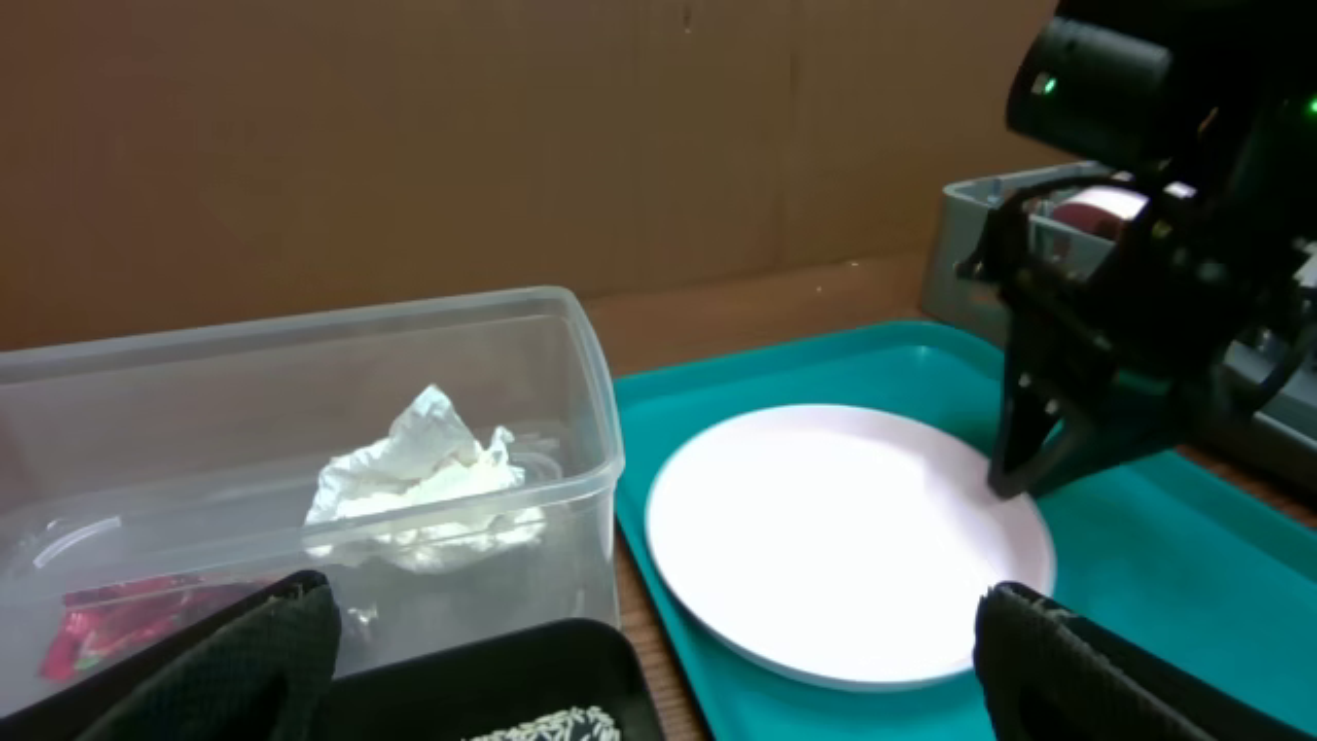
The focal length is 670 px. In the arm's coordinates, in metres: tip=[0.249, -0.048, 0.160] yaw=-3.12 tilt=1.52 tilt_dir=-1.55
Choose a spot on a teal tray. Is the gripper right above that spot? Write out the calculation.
Teal tray: pixel (1186, 558)
Going straight down, the gripper lands: below the picture
Offset right in the picture ≈ 0.248 m
Offset up in the picture ≈ 0.169 m
Picture right, in the arm's axes = (cos(yaw), sin(yaw)) = (cos(-3.12), sin(-3.12)) = (-1.000, -0.022)
Picture up, in the arm's axes = (-sin(yaw), cos(yaw)) = (0.022, -1.000)
Move = offset right × picture right + offset up × picture up = 0.248 × (-1.000, -0.022) + 0.169 × (0.022, -1.000) = (-0.244, -0.174) m
Target = tip + move = (0.249, -0.048) + (-0.244, -0.174) = (0.005, -0.222) m
Length of the move = √((-0.244)² + (-0.174)²) = 0.300 m
Lined up (within 0.02 m)? 0.300 ≥ 0.02, so no
